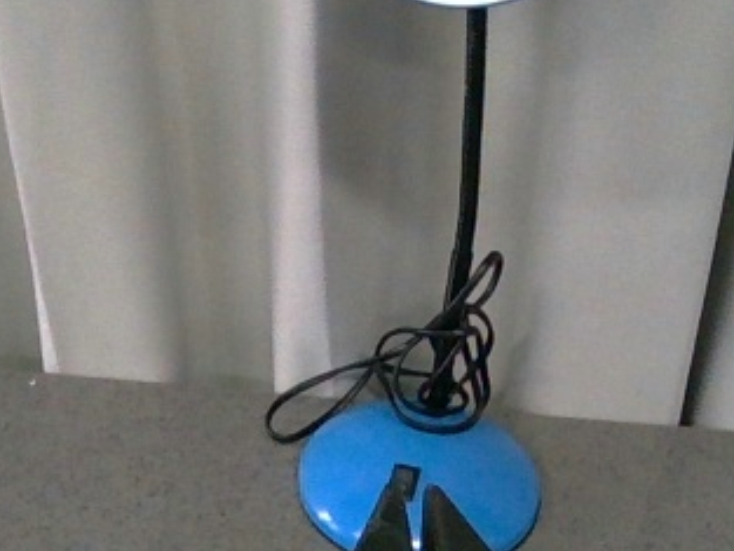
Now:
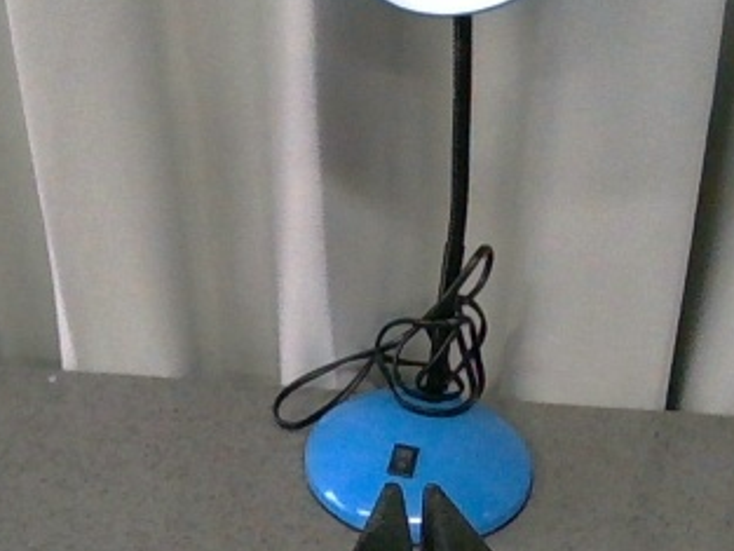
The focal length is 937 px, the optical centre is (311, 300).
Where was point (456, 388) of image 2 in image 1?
[460, 401]
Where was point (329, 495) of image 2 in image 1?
[323, 516]
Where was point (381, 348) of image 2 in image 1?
[381, 357]
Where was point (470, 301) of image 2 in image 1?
[477, 310]
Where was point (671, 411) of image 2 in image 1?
[686, 427]
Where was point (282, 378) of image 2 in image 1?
[276, 386]
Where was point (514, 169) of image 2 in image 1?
[527, 171]
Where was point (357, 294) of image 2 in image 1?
[357, 299]
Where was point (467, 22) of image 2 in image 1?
[482, 14]
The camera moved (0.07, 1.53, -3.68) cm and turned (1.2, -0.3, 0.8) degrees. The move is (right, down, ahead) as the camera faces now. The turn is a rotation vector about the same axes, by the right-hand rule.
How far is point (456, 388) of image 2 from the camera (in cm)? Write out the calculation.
Same point in image 1: (460, 401)
Lens distortion: small
With the camera's turn undone = (460, 401) rotated by (-1.2, 0.3, -0.8) degrees = (467, 419)
Parallax in y = 419 - 388 = 31 px
Pixels from centre = 419 - 300 = 119 px
Depth = (focal length * move down - pixels from centre * move ahead) / parallax = (937 * 1.53 - 119 * (-3.68)) / 31 = (1433.61 - (-437.92)) / 31 = 1871.53 / 31 = 60.4 cm
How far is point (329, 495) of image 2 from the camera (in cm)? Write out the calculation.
Same point in image 1: (323, 516)
Lens distortion: small
With the camera's turn undone = (323, 516) rotated by (-1.2, 0.3, -0.8) degrees = (331, 537)
Parallax in y = 537 - 495 = 42 px
Pixels from centre = 537 - 300 = 237 px
Depth = (focal length * move down - pixels from centre * move ahead) / parallax = (937 * 1.53 - 237 * (-3.68)) / 42 = (1433.61 - (-872.16)) / 42 = 2305.77 / 42 = 54.9 cm
